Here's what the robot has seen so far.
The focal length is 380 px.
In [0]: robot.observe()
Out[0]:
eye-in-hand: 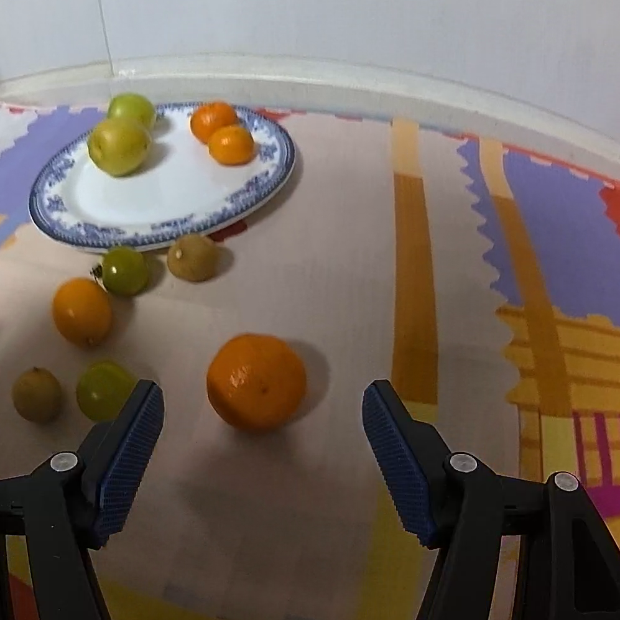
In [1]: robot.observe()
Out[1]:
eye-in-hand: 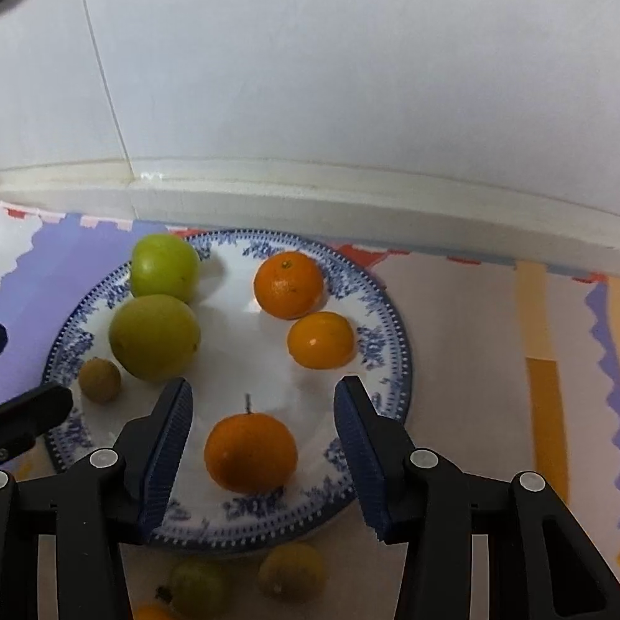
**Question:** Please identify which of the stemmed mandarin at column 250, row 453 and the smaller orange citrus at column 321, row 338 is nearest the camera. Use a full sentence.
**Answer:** The stemmed mandarin at column 250, row 453 and the smaller orange citrus at column 321, row 338 differ in depth, and the closer of them is the stemmed mandarin.

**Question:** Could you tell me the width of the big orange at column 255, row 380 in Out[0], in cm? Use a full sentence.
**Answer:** The width across the big orange at column 255, row 380 in Out[0] works out to 4.0 cm.

